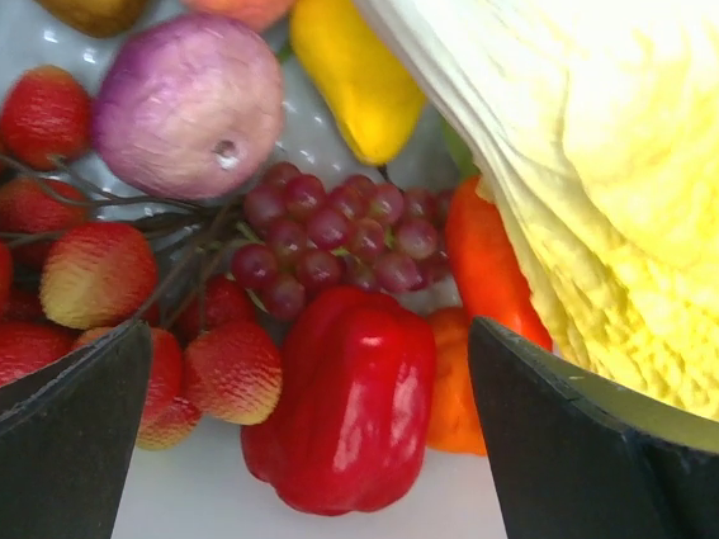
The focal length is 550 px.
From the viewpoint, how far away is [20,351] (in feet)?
0.51

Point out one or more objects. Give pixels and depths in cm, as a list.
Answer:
- red pepper [345, 397]: 20.0 cm
- purple onion [189, 105]: 18.1 cm
- orange carrot [485, 264]: 23.6 cm

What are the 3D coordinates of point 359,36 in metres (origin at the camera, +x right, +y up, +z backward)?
(0.000, 0.095, -0.222)

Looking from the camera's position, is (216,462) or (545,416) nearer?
(545,416)

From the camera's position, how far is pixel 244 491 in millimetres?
267

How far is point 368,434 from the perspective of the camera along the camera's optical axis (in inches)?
7.88

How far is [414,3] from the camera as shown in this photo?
150 mm

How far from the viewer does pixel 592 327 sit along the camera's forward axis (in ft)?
0.57

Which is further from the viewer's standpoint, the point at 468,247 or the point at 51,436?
the point at 468,247

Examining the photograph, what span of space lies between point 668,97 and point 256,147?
13.4cm

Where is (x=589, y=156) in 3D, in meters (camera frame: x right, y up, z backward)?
(0.062, 0.031, -0.153)

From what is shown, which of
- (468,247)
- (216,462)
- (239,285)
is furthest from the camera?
(216,462)

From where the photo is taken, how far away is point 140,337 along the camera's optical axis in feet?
0.45

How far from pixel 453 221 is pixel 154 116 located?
0.439 feet

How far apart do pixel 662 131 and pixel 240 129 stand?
13.2 cm

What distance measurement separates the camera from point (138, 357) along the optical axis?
13.5cm

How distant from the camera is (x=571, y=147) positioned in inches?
6.06

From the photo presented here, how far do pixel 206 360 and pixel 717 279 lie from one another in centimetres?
15.3
